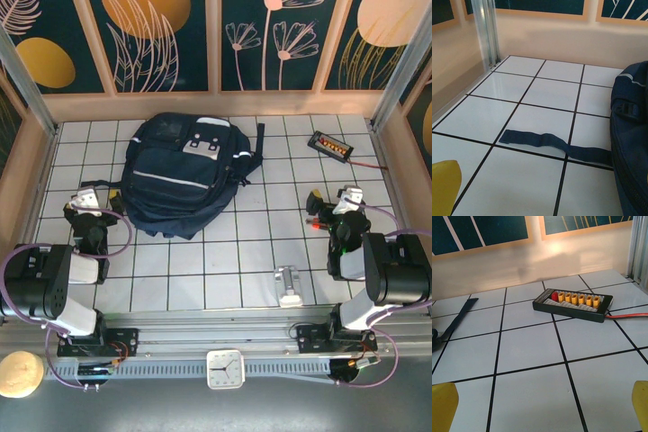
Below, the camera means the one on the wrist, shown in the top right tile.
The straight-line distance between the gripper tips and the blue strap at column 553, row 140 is 0.167 metres.
